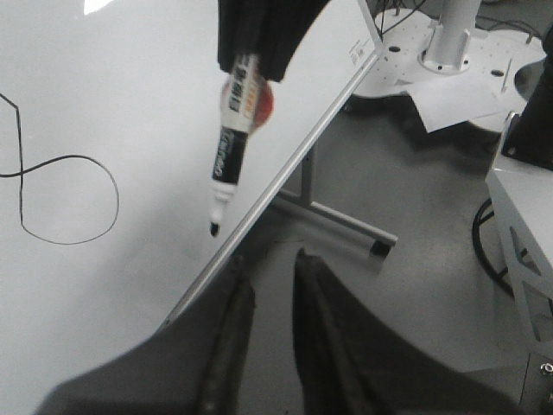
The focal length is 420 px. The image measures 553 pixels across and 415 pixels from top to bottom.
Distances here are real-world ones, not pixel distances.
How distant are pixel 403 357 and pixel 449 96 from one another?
5.793 feet

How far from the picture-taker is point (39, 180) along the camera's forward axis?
36.6cm

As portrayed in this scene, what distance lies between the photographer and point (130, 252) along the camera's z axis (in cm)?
42.7

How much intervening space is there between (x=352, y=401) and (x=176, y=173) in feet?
1.38

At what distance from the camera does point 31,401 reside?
36.3 cm

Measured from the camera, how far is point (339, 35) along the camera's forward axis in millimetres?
677

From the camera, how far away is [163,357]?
70 millimetres

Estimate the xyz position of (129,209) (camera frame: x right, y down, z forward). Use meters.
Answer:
(-0.148, 0.021, 0.425)

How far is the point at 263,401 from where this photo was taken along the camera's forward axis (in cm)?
104.7

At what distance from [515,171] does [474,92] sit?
1.34 meters

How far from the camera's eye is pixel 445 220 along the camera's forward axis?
1437 millimetres

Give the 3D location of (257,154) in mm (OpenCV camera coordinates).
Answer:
(-25, -44, 549)

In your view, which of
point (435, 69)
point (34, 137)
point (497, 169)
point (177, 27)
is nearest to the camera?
point (34, 137)

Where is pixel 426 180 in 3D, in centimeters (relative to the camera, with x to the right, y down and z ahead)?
(54.8, -3.0, 156.2)

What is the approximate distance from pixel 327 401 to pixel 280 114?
52.0 centimetres

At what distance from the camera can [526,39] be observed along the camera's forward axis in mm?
1949

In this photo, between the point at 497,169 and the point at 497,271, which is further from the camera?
the point at 497,271

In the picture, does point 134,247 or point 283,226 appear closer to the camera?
point 134,247

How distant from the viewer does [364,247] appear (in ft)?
4.46

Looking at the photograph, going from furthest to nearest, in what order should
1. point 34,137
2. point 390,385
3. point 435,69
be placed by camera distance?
point 435,69, point 34,137, point 390,385

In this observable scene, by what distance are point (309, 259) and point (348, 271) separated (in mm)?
1224

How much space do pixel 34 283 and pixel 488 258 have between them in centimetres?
130.1

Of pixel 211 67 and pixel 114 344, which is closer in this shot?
pixel 114 344
